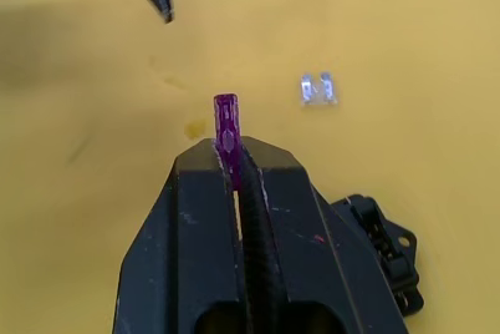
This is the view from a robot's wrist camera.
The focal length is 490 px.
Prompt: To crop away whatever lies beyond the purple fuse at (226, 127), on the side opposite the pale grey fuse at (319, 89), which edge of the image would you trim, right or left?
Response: Left

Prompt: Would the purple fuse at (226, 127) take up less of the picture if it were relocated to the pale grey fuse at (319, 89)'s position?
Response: Yes

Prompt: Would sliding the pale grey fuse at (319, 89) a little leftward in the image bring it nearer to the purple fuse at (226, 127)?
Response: Yes

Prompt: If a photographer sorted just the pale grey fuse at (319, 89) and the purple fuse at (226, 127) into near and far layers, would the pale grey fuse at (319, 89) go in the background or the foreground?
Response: The background

